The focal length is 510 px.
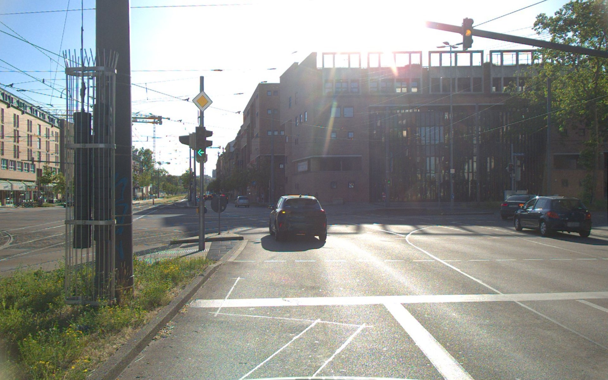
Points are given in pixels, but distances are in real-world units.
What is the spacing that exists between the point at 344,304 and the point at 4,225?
2782cm

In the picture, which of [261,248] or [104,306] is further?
[261,248]

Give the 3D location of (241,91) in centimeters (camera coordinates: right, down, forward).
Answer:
(-332, -445, 2498)

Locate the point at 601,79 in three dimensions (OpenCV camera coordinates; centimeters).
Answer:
(2317, -809, 4054)

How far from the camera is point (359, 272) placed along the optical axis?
9870 millimetres

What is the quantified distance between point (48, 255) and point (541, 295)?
12733 mm

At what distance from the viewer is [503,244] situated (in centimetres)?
1558

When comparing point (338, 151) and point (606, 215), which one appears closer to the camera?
point (606, 215)

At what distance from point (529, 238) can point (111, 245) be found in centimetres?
1527

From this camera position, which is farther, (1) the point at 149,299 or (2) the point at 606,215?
(2) the point at 606,215

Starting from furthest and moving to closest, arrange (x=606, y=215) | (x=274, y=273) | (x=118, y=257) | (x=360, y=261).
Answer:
(x=606, y=215) → (x=360, y=261) → (x=274, y=273) → (x=118, y=257)

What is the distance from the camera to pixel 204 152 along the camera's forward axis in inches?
546

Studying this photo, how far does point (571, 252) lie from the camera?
13491 millimetres

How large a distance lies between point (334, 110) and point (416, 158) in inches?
587

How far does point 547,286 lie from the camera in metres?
8.62

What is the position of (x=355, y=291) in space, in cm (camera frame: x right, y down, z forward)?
(73, 158, 811)

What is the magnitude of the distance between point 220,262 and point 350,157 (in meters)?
63.5

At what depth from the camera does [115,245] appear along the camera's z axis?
6.57m

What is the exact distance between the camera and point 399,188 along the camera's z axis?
226 ft

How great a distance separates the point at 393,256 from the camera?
12.2 m

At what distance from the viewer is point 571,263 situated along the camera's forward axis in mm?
11397

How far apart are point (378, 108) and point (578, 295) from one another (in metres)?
65.4

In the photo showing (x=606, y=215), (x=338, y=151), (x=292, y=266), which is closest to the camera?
(x=292, y=266)
